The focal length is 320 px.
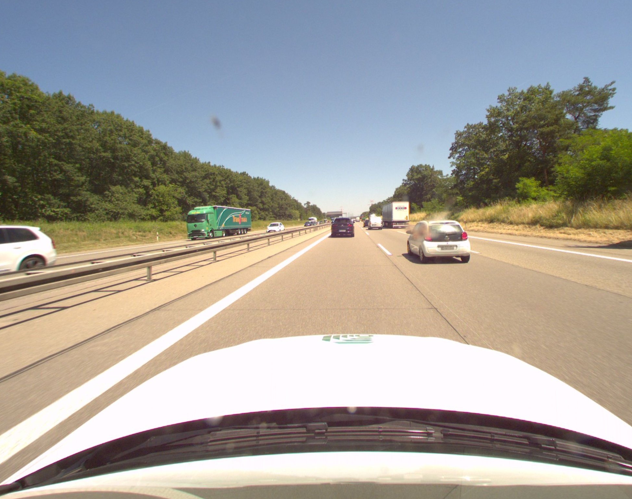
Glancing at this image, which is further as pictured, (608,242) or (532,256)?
(608,242)

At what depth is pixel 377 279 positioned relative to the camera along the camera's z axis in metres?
7.90

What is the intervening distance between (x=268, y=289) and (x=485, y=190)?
150 ft

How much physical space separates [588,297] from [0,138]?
4954 cm

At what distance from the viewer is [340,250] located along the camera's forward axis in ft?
51.2

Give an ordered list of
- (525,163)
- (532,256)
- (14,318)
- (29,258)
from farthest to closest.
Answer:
(525,163), (532,256), (29,258), (14,318)

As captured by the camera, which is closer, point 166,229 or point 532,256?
point 532,256

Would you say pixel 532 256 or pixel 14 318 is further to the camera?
pixel 532 256

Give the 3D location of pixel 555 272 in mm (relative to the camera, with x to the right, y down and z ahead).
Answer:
(6395, 606, 7981)

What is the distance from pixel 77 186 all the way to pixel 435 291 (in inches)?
2488

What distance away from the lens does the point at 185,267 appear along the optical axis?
11.5 meters

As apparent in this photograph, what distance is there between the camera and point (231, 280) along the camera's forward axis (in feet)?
27.9

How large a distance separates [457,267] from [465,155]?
57.9 m

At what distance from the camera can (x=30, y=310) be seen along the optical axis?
6.41 meters

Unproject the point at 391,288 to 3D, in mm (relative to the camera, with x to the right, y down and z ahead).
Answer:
(1690, 832, 6910)

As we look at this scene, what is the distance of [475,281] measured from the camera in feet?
23.9

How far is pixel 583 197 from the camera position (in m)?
22.9

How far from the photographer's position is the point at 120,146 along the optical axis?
167ft

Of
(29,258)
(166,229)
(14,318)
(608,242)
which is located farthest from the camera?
(166,229)

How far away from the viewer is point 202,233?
131 ft

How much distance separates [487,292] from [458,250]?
3.04 m

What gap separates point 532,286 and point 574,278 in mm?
1609

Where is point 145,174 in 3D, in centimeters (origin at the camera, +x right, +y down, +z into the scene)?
(-3054, -1371, 5910)
